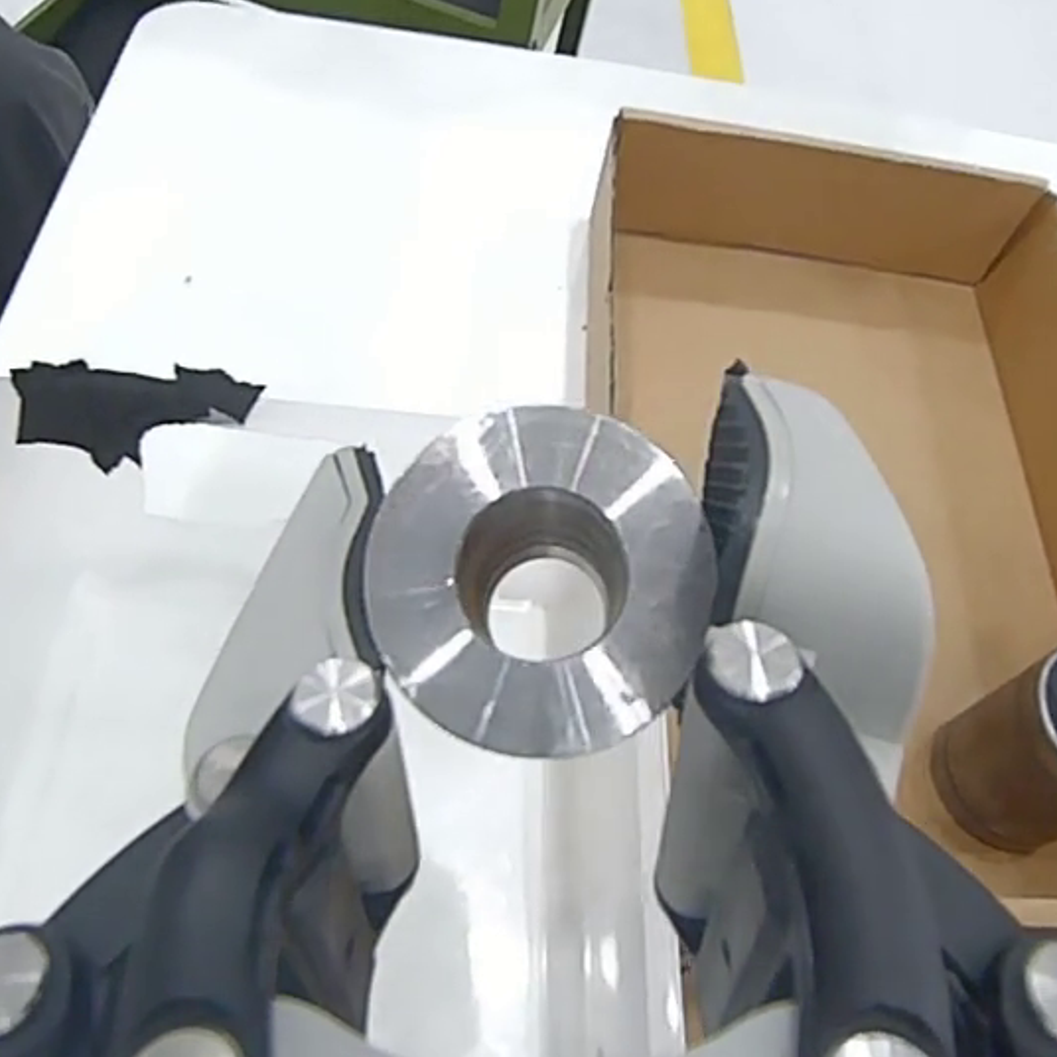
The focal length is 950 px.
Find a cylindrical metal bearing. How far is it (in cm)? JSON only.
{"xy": [553, 468], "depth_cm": 12.0}
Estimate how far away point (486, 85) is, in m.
0.515
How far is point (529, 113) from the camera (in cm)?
50.8
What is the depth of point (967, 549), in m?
0.397
